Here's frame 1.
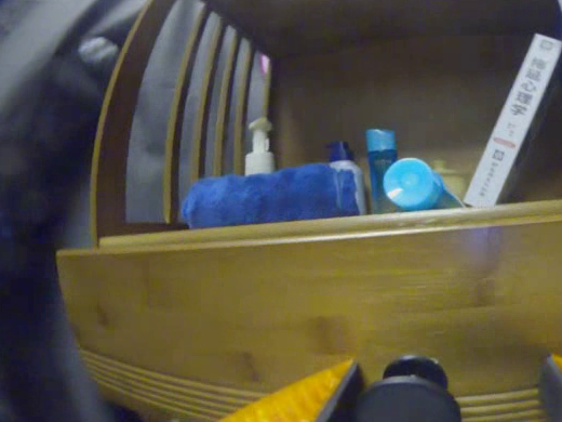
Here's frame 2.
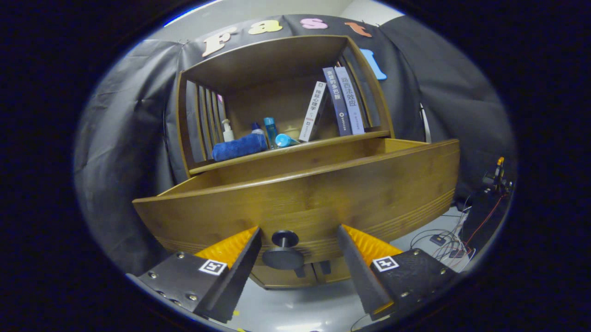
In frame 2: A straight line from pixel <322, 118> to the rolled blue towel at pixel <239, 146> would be 0.387 metres long.
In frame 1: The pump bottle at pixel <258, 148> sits 0.526 metres from the camera.
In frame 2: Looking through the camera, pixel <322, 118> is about 0.617 metres away.
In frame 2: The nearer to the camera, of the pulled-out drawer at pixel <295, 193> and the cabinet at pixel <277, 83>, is the pulled-out drawer.
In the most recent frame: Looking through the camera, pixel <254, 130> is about 0.592 metres away.
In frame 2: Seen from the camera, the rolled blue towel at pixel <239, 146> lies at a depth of 0.416 metres.
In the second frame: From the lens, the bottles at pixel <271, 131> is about 0.569 metres away.
